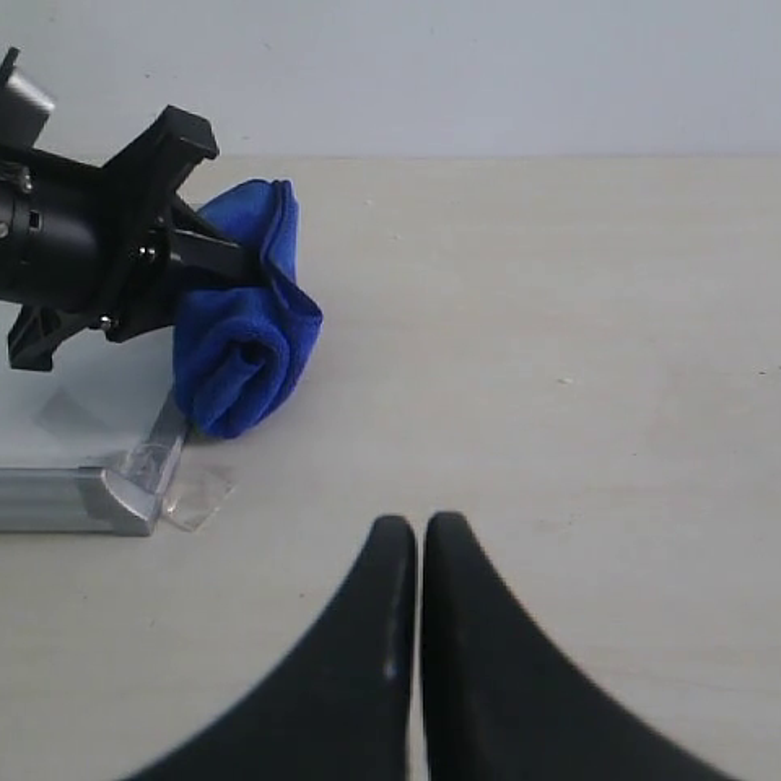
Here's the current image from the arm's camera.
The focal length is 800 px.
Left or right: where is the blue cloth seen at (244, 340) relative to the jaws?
The answer is left.
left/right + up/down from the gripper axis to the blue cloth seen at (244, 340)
Move the gripper 7.7 cm left and 4.5 cm down.
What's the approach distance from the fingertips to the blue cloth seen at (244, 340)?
About 23.6 cm.
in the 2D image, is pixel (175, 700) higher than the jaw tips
No.
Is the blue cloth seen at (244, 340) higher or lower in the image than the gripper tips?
In the image, the blue cloth seen at (244, 340) appears higher than the gripper tips.
